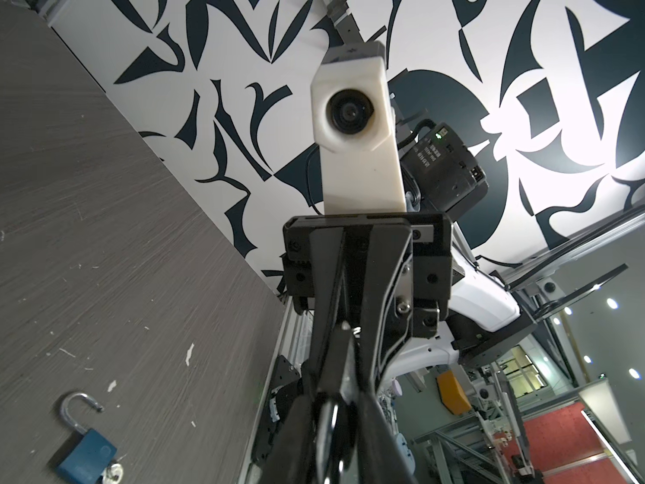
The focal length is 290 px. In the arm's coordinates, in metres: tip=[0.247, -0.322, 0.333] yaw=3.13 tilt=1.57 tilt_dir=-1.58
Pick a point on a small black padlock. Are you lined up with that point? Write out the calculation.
Small black padlock: at (338, 363)
Going straight down, the gripper lands: below the image
Gap right in the image ≈ -0.011 m
Gap up in the image ≈ 0.005 m
Image right, in the arm's axes = (cos(yaw), sin(yaw)) = (cos(3.13), sin(3.13)) = (-1.000, 0.012)
Image up, in the arm's axes = (-sin(yaw), cos(yaw)) = (-0.012, -1.000)
Move = gap right · image right + gap up · image up = -0.011 · (-1.000, 0.012) + 0.005 · (-0.012, -1.000) = (0.011, -0.005) m
Target = tip + move = (0.247, -0.322) + (0.011, -0.005) = (0.258, -0.327) m
Length of the move = √(0.011² + (-0.005)²) = 0.012 m
Lined up (within 0.02 m)? 0.012 < 0.02, so yes
